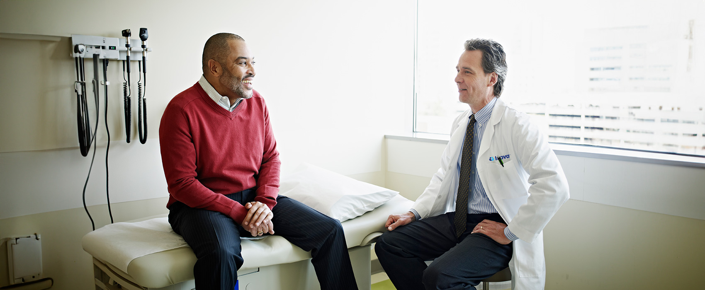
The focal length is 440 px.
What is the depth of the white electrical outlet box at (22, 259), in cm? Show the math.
Edge pixels: (24, 236), (24, 282)
Real size ≈ 20.2 cm
Size in pixels = 282 - 236 = 46 px
Depth = focal length · real size / size in pixels = 440 · 20.2 / 46 = 193.2 cm
